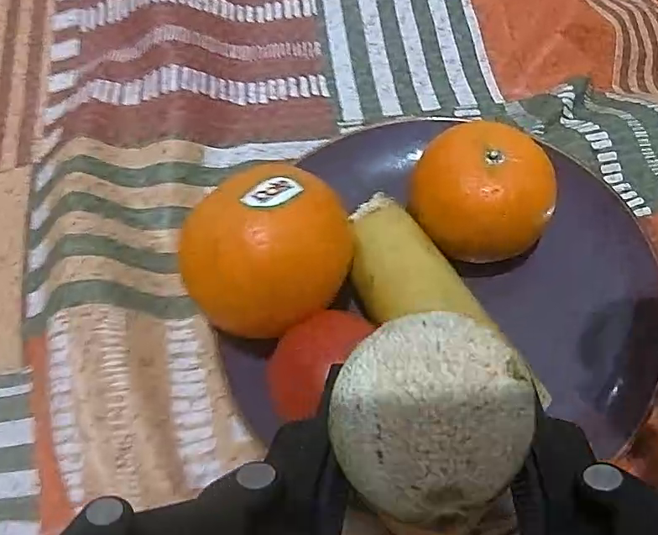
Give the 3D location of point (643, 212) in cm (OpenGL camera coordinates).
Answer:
(16.2, 2.9, -23.2)

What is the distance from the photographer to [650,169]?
0.251m

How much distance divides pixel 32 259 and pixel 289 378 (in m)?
0.164

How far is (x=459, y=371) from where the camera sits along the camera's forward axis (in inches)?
3.12

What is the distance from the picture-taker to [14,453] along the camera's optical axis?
0.639 ft

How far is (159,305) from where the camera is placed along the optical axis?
0.223 meters

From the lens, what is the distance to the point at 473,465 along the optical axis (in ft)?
0.252

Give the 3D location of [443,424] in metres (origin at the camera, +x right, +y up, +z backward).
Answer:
(0.017, -0.025, -0.076)

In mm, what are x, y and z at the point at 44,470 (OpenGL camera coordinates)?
(-130, -88, -191)

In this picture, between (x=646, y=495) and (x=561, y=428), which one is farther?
(x=561, y=428)

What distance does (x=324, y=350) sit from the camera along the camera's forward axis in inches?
6.50

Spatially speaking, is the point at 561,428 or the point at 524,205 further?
the point at 524,205

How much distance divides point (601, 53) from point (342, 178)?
0.227m

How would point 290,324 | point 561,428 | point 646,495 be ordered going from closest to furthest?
point 646,495
point 561,428
point 290,324

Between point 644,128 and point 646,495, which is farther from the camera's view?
point 644,128

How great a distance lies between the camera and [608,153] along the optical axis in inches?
9.80

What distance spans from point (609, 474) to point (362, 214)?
0.154m

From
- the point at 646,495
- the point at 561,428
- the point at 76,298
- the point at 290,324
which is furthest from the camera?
the point at 76,298

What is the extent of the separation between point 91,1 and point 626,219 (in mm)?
348

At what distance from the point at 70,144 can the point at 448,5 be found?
25.7 centimetres

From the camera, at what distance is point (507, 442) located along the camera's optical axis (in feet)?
0.260

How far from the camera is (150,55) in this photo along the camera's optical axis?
0.273m

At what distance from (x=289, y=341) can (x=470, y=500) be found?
0.103 meters
